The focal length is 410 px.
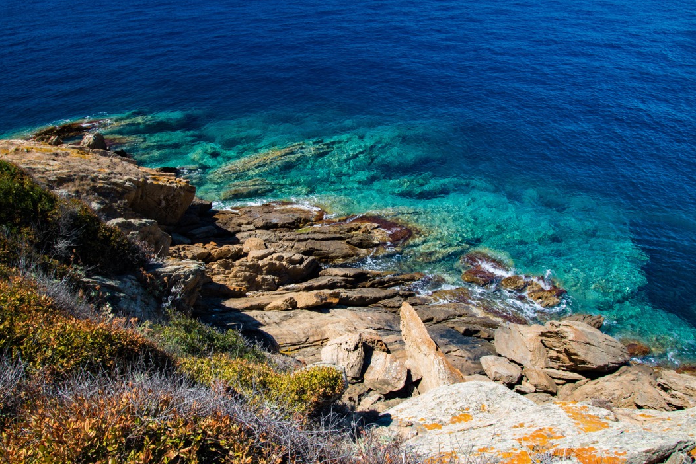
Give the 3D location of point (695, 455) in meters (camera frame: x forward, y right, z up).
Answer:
(8.92, 7.29, -4.70)

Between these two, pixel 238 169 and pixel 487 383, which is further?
pixel 238 169

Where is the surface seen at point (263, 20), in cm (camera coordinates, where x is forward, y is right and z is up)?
(7178, -1485, 3694)

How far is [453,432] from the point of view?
10930 millimetres

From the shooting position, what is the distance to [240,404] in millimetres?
8244

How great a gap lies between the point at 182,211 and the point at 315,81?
32.8 m

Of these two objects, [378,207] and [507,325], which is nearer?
[507,325]

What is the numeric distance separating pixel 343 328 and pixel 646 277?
22.9 metres

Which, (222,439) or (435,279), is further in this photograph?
(435,279)

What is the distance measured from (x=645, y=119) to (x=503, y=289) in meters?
32.7

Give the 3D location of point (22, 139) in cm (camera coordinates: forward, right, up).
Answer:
(3706, -3028, 862)

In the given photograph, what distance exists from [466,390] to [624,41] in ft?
235

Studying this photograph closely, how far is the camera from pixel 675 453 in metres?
8.58

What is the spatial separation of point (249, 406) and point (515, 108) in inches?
1899

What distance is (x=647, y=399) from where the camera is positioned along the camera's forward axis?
1562 cm

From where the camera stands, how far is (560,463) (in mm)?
8511

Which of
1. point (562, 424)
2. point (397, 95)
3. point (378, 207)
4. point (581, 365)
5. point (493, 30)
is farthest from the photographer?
point (493, 30)

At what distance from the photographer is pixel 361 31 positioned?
224ft

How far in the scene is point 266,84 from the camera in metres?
52.0

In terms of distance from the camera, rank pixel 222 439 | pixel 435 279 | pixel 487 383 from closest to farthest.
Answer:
pixel 222 439, pixel 487 383, pixel 435 279

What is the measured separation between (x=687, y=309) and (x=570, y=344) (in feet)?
47.7

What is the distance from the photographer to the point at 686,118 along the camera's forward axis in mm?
45674

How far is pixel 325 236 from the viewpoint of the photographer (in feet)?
93.2
